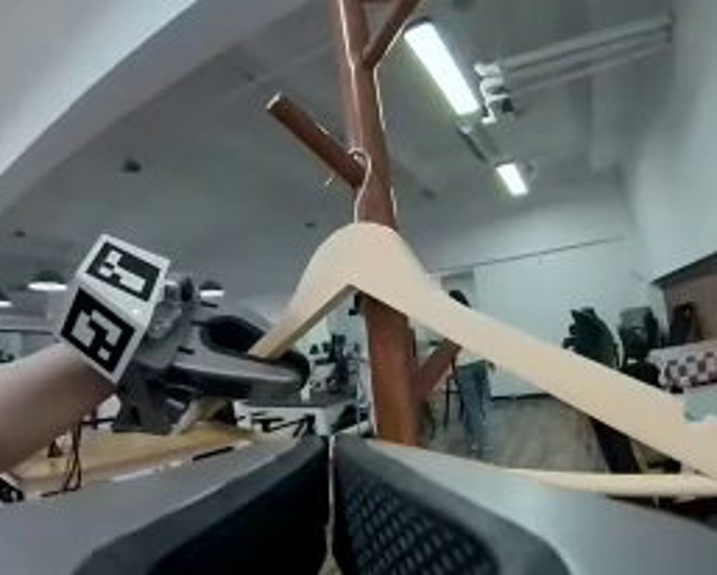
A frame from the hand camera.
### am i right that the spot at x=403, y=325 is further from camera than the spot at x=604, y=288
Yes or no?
No

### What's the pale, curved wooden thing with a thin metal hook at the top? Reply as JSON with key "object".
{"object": "clothes hanger"}

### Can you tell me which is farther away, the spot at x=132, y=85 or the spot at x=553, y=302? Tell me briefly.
The spot at x=553, y=302, I'd say.

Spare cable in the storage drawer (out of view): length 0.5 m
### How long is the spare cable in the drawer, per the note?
The spare cable is 0.5 m long.

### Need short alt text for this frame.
Gripper holding a hanger by a wooden stand

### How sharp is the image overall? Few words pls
Soft and slightly blurry

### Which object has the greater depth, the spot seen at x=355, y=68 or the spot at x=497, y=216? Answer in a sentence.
The spot at x=497, y=216 is more distant.

